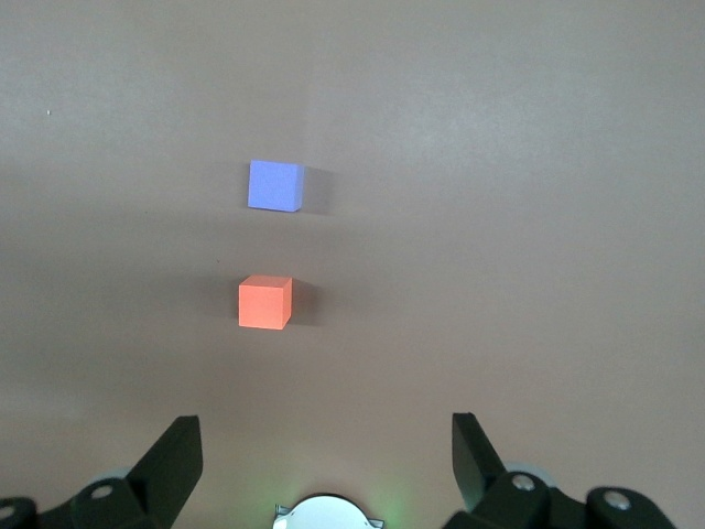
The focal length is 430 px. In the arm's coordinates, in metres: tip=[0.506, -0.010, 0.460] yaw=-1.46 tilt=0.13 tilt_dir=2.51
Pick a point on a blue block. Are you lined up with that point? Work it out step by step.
Blue block: at (275, 182)
Where the gripper would land: (372, 240)
Error right in the image ~ -0.121 m
Error up in the image ~ 0.085 m
Image right, in the arm's axes = (cos(yaw), sin(yaw)) = (cos(-1.46), sin(-1.46)) = (0.111, -0.994)
Image up, in the arm's axes = (-sin(yaw), cos(yaw)) = (0.994, 0.111)
Move = error right * image right + error up * image up = -0.121 * (0.111, -0.994) + 0.085 * (0.994, 0.111) = (0.071, 0.130) m
Goal = tip + move = (0.506, -0.010) + (0.071, 0.130) = (0.577, 0.120) m
Length of the move = sqrt(0.071**2 + 0.130**2) = 0.148 m
Lined up (within 0.02 m)? 0.148 >= 0.02, so no
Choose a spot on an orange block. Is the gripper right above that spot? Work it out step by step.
Orange block: at (266, 294)
Where the gripper would land: (372, 240)
Error right in the image ~ -0.144 m
Error up in the image ~ -0.066 m
Image right, in the arm's axes = (cos(yaw), sin(yaw)) = (cos(-1.46), sin(-1.46)) = (0.111, -0.994)
Image up, in the arm's axes = (-sin(yaw), cos(yaw)) = (0.994, 0.111)
Move = error right * image right + error up * image up = -0.144 * (0.111, -0.994) + (-0.066) * (0.994, 0.111) = (-0.082, 0.136) m
Goal = tip + move = (0.506, -0.010) + (-0.082, 0.136) = (0.424, 0.126) m
Length of the move = sqrt((-0.082)**2 + 0.136**2) = 0.159 m
Lined up (within 0.02 m)? 0.159 >= 0.02, so no
